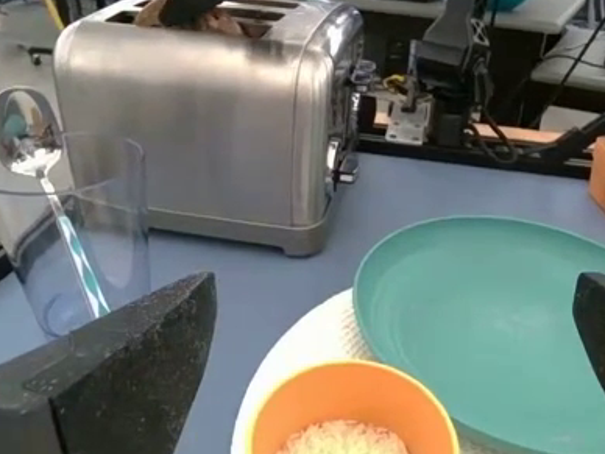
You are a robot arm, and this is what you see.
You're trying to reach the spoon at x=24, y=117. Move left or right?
Looks like left.
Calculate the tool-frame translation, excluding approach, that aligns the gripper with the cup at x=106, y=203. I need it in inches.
Shift 5.7 in to the left and 1.3 in down.
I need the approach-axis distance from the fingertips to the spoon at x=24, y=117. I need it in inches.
About 7.3 in, forward only.
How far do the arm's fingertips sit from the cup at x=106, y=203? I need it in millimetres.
My estimate: 223 mm.
